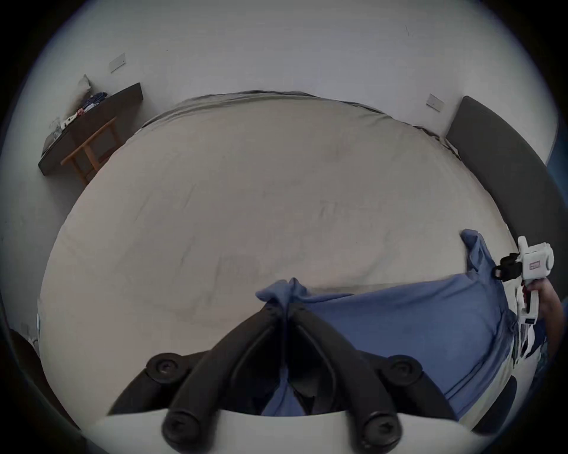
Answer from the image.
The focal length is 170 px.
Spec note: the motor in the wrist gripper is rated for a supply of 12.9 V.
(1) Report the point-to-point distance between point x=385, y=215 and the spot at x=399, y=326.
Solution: 19.6 centimetres
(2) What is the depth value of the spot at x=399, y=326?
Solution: 17.6 centimetres
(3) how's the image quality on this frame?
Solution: Dim, slightly soft, fisheye with dark corners
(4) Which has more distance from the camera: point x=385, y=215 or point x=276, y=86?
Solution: Point x=276, y=86
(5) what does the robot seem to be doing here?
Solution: It seems to be handling a piece of blue fabric over a bed-like surface, with a second gripper also at the fabric.
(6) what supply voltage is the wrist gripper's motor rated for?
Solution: The wrist gripper's motor is rated for 12.9 V.
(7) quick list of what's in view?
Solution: Black gripper fingers, blue fabric, large pale covered surface, dark grey panel, wall shelf, wooden chair or stool, wall outlets, another handheld gripper
